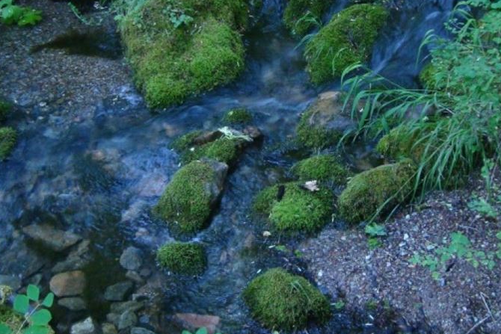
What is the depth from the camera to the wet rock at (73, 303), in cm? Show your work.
Opposite edges: (57, 303), (85, 301)
True size across the view ≈ 18.7 cm
Size in the image = √((85 - 57)² + (303 - 301)²) = 28 px
Focal length ≈ 610 px
Distance = focal length × true size / size in the image = 610 × 18.7 / 28 = 407.4 cm
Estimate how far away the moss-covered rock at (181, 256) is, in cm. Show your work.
Opposite edges: (155, 257), (207, 259)
True size across the view ≈ 35.6 cm
Size in the image = √((207 - 155)² + (259 - 257)²) = 52 px
Distance = focal length × true size / size in the image = 610 × 35.6 / 52 = 417.6 cm
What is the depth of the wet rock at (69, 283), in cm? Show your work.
Opposite edges: (49, 283), (86, 283)
True size across the view ≈ 25.4 cm
Size in the image = 86 - 49 = 37 px
Distance = focal length × true size / size in the image = 610 × 25.4 / 37 = 418.8 cm
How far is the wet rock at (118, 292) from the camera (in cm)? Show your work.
Opposite edges: (103, 295), (133, 288)
True size across the view ≈ 20.2 cm
Size in the image = √((133 - 103)² + (295 - 288)²) = 31 px
Distance = focal length × true size / size in the image = 610 × 20.2 / 31 = 397.5 cm
